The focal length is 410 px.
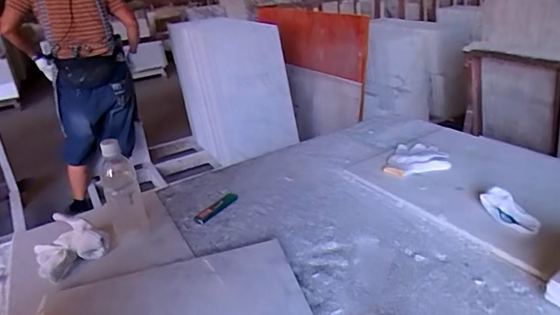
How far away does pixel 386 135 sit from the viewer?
118.9 centimetres

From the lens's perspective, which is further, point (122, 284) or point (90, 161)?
point (90, 161)

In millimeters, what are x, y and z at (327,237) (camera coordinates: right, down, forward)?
(90, 153, 777)

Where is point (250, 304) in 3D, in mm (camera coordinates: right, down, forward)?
(-45, 224, 619)

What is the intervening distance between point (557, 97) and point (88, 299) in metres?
1.94

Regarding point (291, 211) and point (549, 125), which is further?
point (549, 125)

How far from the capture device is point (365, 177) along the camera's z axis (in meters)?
0.96

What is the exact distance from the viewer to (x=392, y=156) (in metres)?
1.02

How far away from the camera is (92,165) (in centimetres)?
232.1

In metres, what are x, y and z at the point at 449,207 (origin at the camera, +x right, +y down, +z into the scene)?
(0.344, 0.102, 0.824)

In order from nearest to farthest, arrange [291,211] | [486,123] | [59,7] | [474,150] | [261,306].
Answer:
[261,306] → [291,211] → [474,150] → [59,7] → [486,123]

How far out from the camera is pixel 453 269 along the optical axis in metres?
0.68

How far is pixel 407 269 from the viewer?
0.69 metres

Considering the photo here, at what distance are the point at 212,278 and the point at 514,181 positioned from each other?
2.264ft

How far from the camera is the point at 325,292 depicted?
0.65 m

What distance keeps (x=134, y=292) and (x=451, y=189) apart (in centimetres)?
66.4

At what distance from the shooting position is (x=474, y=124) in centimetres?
240.3

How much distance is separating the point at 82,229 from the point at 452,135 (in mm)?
950

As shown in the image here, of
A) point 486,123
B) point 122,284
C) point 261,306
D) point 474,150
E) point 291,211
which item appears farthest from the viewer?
point 486,123

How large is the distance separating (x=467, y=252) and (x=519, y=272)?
8.2 centimetres

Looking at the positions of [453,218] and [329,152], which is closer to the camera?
[453,218]

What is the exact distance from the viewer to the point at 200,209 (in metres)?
0.90

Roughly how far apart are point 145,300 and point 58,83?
1767 millimetres
